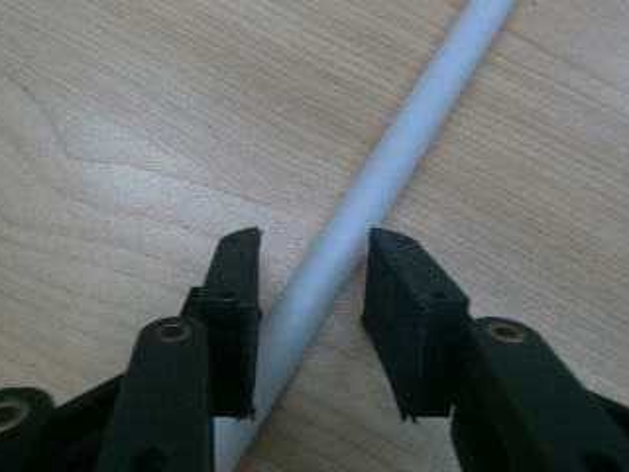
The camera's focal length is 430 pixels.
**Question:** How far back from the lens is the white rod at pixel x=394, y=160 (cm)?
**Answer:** roughly 11.6cm

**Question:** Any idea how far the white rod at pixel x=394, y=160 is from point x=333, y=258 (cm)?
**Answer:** roughly 3.2cm

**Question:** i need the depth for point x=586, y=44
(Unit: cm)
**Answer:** roughly 14.0cm

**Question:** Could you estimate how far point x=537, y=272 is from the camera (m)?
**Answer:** roughly 0.119m

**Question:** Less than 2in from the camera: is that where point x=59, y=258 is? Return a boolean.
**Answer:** false

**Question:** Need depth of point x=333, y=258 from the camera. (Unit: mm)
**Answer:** roughly 107mm

